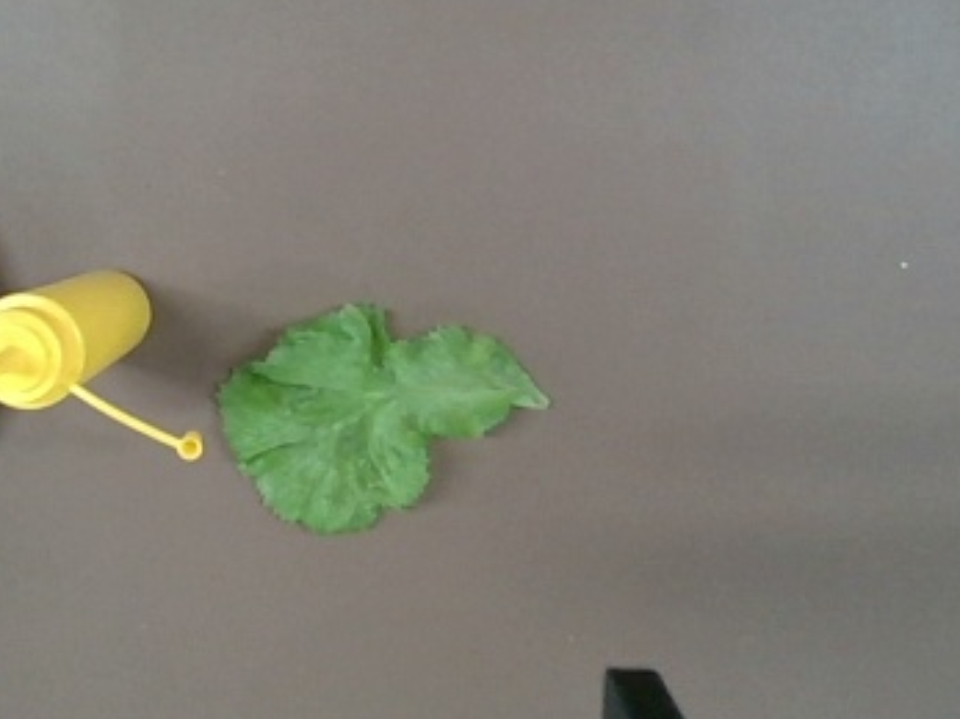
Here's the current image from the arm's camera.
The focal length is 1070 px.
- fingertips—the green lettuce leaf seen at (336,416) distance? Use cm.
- Approximately 39.8cm
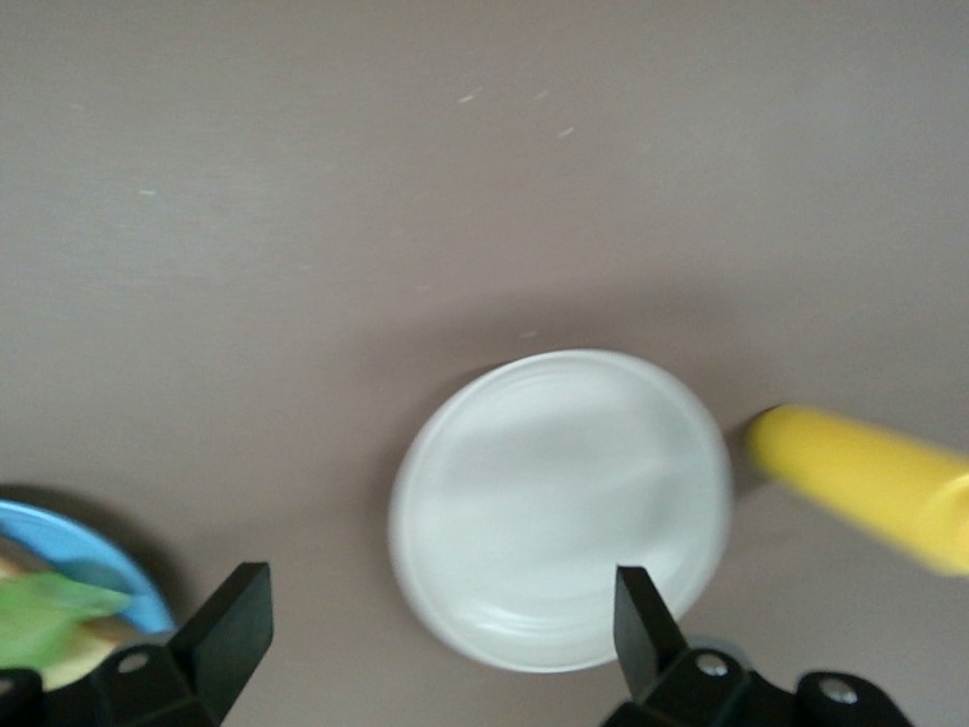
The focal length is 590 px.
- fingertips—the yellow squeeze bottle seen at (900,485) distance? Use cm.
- Approximately 23.6cm
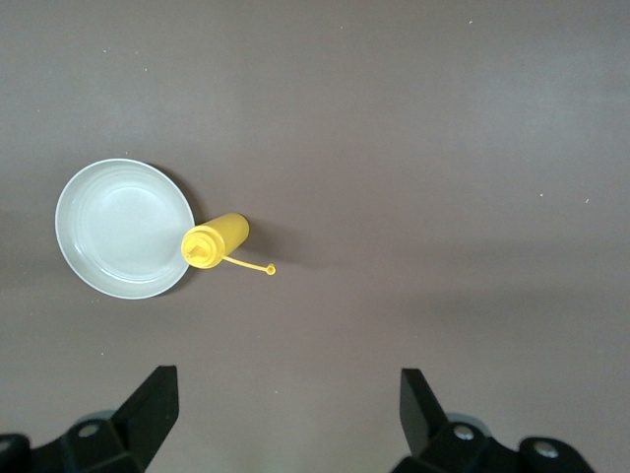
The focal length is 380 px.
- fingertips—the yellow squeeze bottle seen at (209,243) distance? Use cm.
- Approximately 26.0cm
